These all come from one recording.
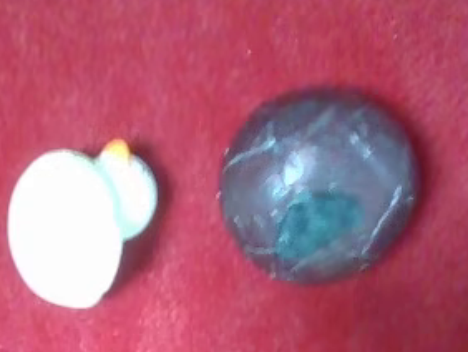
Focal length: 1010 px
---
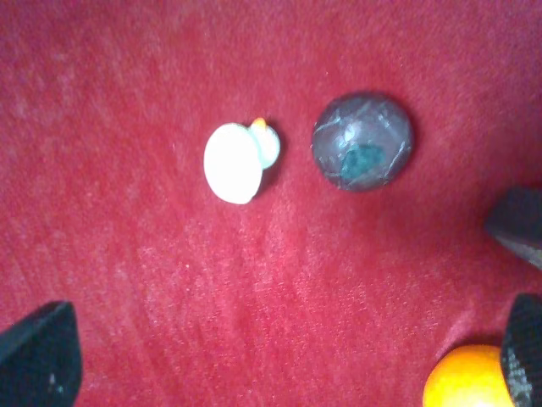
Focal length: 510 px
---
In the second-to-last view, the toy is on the right.
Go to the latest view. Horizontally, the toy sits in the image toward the right.
